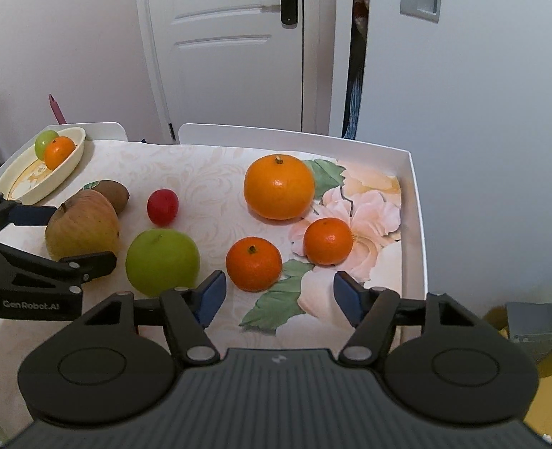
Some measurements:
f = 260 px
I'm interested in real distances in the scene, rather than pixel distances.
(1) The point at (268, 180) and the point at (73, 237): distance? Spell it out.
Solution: sixteen centimetres
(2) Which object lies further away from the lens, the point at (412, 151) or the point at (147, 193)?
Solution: the point at (412, 151)
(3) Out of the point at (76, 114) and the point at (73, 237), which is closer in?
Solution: the point at (73, 237)
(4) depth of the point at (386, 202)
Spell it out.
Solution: twenty-three centimetres
